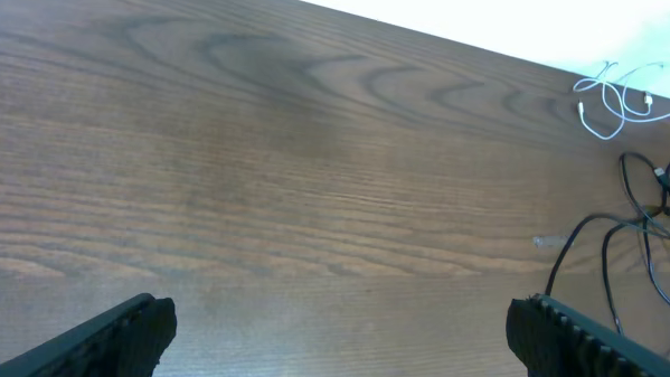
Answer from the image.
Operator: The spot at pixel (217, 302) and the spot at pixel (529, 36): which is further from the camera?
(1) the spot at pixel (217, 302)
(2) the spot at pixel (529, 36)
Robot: (2) the spot at pixel (529, 36)
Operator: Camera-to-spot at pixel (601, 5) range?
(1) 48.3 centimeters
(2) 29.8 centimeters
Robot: (1) 48.3 centimeters
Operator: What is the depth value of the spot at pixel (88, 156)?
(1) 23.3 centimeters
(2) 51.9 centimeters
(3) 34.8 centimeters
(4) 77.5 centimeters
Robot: (3) 34.8 centimeters
